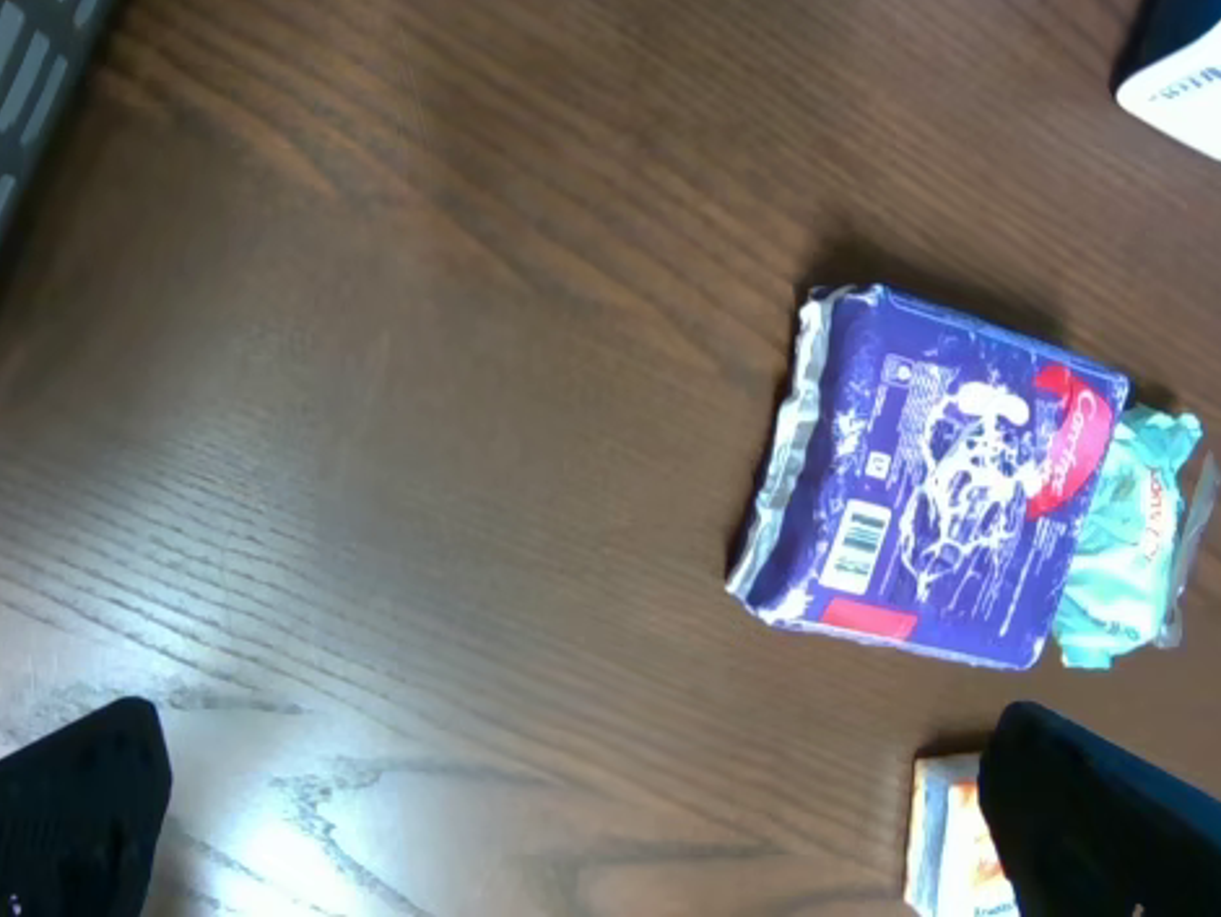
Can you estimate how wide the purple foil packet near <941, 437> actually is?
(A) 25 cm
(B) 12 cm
(B)
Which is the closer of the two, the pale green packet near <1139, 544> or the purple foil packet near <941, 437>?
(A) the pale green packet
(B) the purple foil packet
(B)
